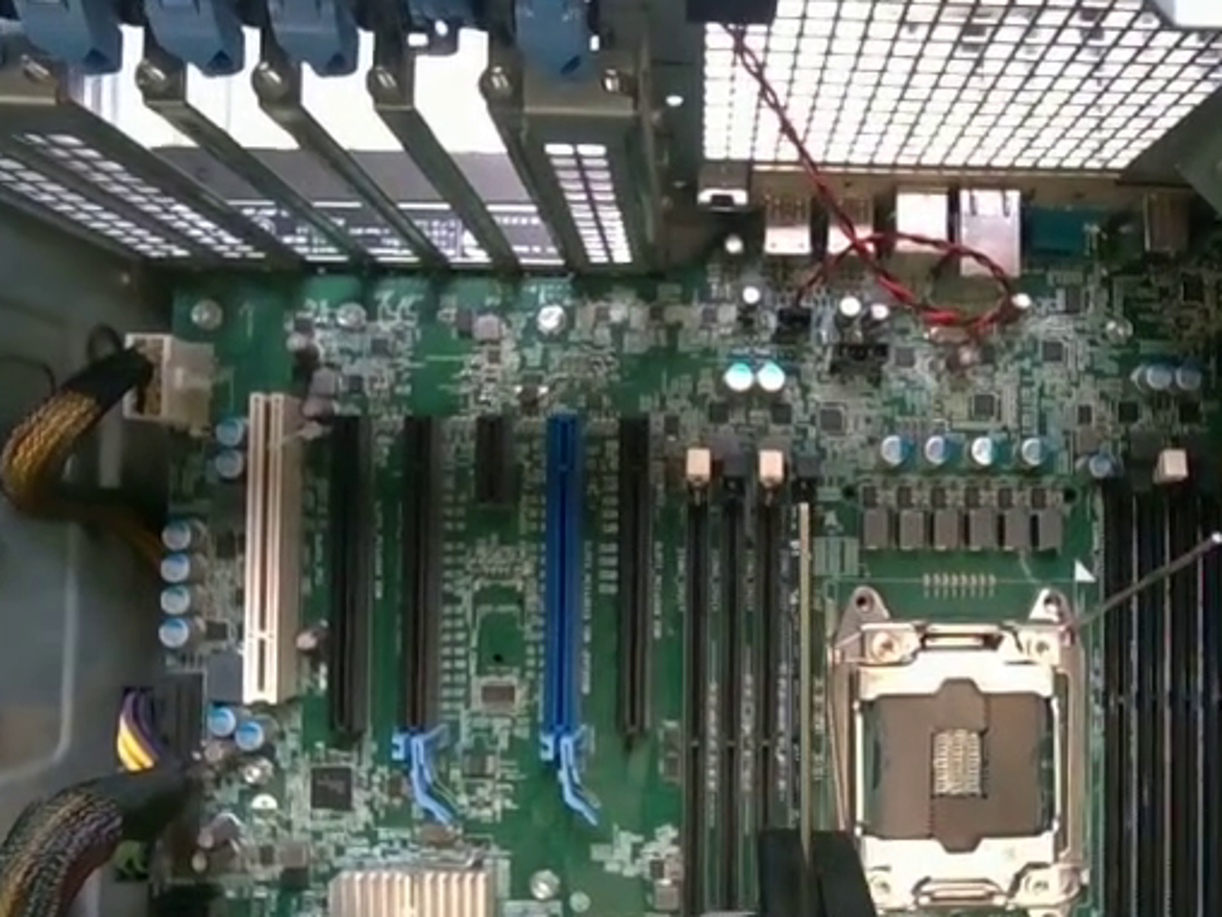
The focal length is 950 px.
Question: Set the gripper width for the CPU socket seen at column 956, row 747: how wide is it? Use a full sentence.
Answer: For the CPU socket seen at column 956, row 747, the width is 75 millimetres.

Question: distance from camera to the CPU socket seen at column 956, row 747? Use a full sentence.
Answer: In this image, the depth of the CPU socket seen at column 956, row 747 is roughly 279 millimetres.

